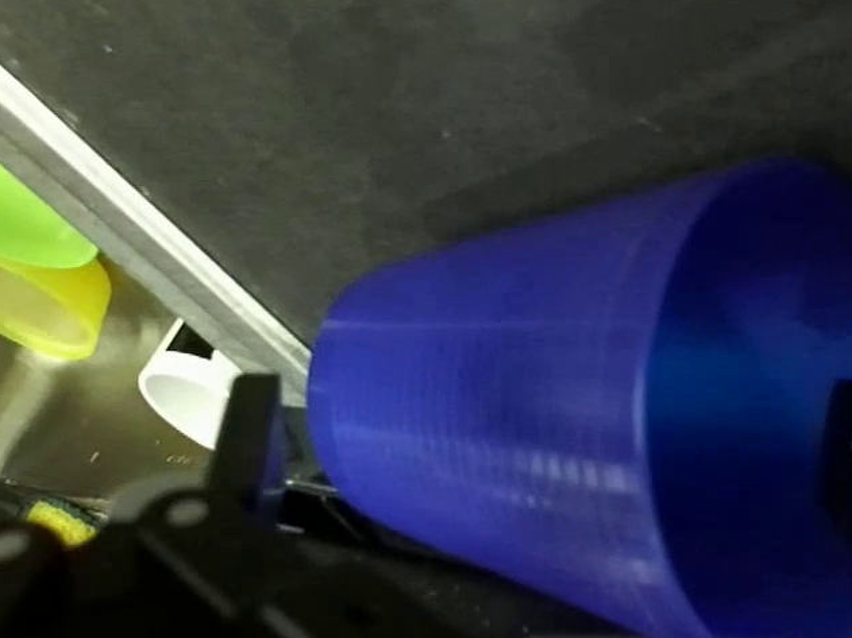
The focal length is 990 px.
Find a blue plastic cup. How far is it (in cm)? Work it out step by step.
Location: (578, 368)
Endpoints: (602, 617), (623, 198)
Size in pixels = sqrt((623 - 602)^2 + (617 - 198)^2) = 420 px
Real size ≈ 6.6 cm
Depth = focal length * real size / size in pixels = 990 * 6.6 / 420 = 15.6 cm
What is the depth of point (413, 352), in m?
0.18
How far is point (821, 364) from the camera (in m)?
0.18
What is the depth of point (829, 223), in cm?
17.0
